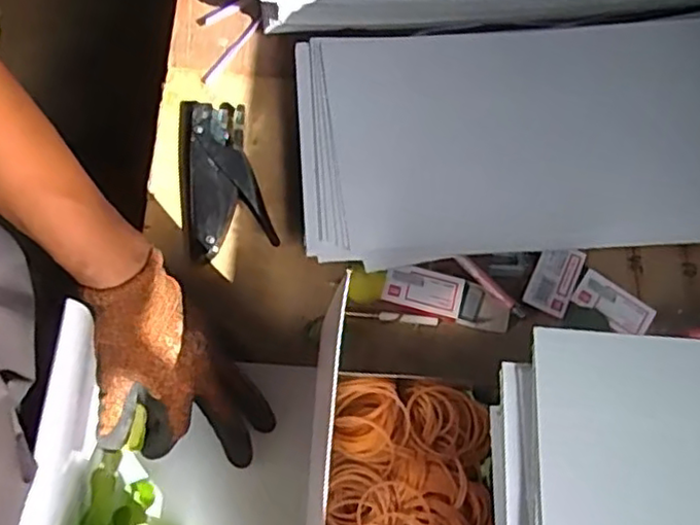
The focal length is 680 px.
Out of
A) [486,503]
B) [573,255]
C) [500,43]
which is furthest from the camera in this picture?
[500,43]

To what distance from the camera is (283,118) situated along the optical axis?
0.663 m

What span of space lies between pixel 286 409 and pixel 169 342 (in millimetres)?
127

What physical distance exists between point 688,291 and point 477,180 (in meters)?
0.219

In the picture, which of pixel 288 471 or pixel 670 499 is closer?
pixel 670 499

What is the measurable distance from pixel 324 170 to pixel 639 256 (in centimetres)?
29.7

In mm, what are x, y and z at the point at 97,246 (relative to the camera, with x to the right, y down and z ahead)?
(-164, -10, 439)

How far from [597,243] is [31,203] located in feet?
1.507

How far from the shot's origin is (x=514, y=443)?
39.0 cm

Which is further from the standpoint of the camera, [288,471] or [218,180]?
[218,180]

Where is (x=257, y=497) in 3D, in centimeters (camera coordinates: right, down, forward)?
(-7.1, 18.0, 51.8)

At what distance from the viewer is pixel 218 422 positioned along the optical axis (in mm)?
503

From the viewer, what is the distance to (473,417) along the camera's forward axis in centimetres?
50.1

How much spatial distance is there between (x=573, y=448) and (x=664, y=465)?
0.166ft

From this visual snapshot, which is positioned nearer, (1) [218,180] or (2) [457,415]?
(2) [457,415]

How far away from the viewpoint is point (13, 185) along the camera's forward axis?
1.373 feet

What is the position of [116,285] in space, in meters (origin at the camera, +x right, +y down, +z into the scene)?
(-0.152, 0.015, 0.442)

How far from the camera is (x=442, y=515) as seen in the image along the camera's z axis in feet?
1.588

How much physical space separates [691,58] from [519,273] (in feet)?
0.883

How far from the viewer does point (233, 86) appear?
0.690 meters

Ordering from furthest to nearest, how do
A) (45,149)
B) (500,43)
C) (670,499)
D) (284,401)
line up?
(500,43) > (284,401) > (45,149) > (670,499)

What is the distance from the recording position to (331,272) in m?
0.606

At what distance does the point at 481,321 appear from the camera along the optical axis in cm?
59.6
